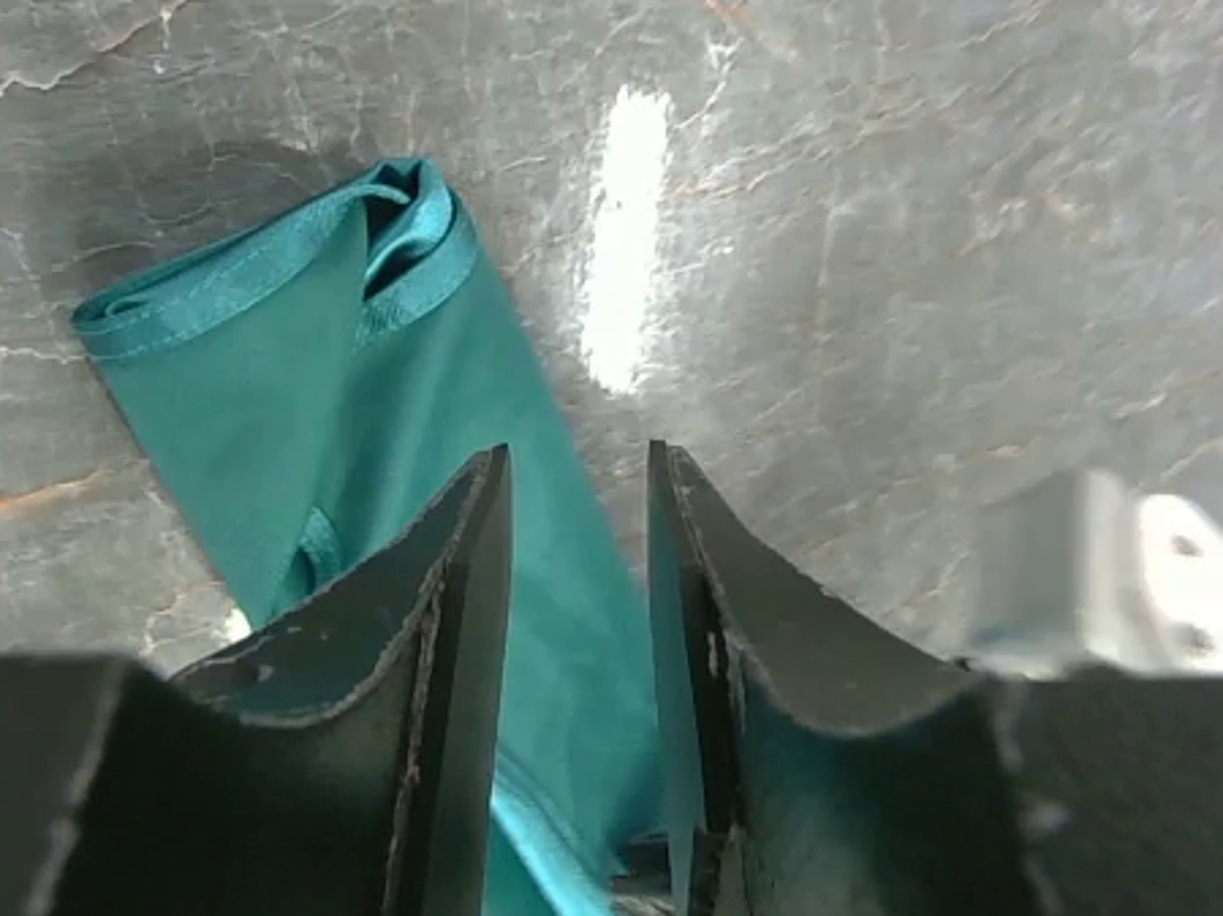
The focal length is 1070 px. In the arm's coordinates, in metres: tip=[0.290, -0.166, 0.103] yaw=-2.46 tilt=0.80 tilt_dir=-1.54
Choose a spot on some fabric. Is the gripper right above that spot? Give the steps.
Fabric: at (311, 368)
Spot straight below the gripper: (386, 350)
Gap right in the picture ~ -0.016 m
Gap up in the picture ~ 0.000 m
Picture right, in the arm's axes = (cos(yaw), sin(yaw)) = (cos(-2.46), sin(-2.46)) = (-0.777, -0.630)
Picture up, in the arm's axes = (-sin(yaw), cos(yaw)) = (0.630, -0.777)
Move = gap right * picture right + gap up * picture up = -0.016 * (-0.777, -0.630) + 0.000 * (0.630, -0.777) = (0.012, 0.010) m
Goal = tip + move = (0.290, -0.166) + (0.012, 0.010) = (0.302, -0.156) m
Distance to move = sqrt(0.012**2 + 0.010**2) = 0.016 m
Lined up (within 0.02 m)? 0.016 < 0.02, so yes
